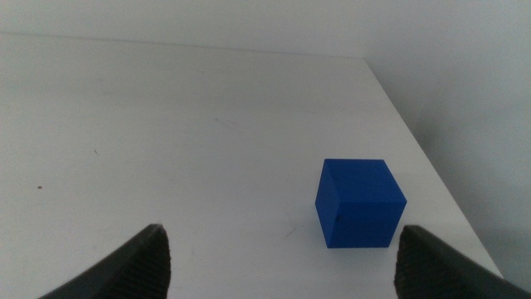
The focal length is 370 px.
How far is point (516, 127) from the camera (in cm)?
45.2
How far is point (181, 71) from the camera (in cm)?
53.5
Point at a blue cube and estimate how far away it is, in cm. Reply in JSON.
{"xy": [359, 202], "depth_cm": 27.0}
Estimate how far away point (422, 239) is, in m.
0.10
